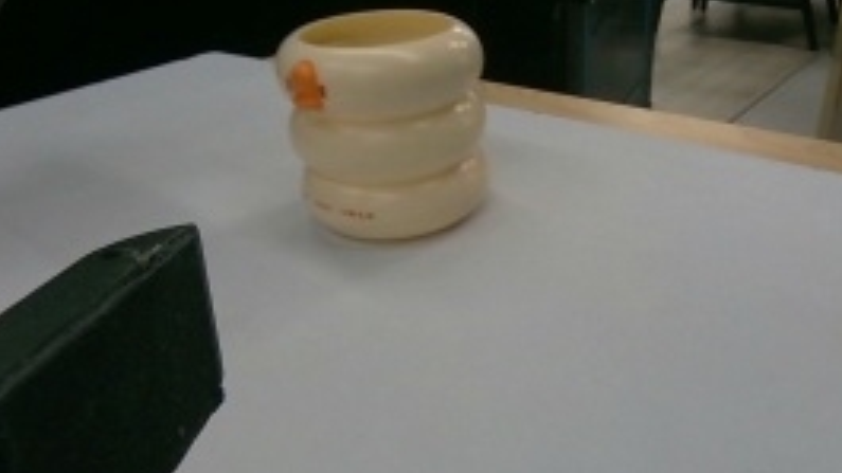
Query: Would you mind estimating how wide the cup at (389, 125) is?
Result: about 9.5 cm
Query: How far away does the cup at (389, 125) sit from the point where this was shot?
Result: about 32.7 cm
